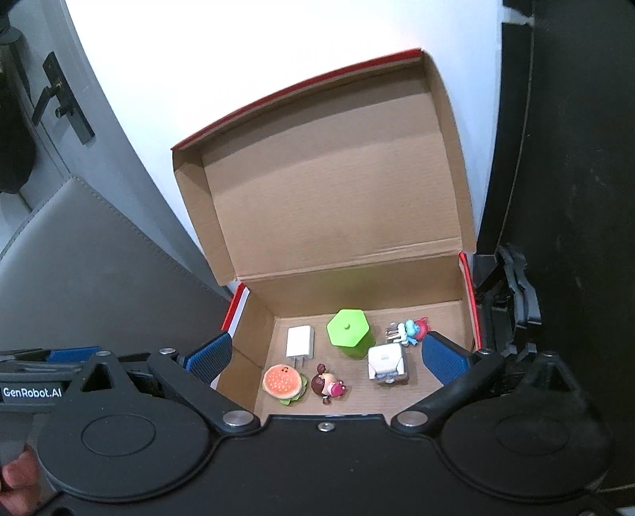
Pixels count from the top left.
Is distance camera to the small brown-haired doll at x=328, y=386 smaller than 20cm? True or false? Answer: False
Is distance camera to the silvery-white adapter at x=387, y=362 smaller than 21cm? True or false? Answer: False
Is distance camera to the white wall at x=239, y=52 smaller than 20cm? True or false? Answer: False
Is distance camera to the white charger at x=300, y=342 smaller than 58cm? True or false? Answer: True
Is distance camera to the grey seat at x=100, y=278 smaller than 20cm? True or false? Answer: False
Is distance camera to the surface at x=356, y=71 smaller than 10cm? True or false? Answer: False
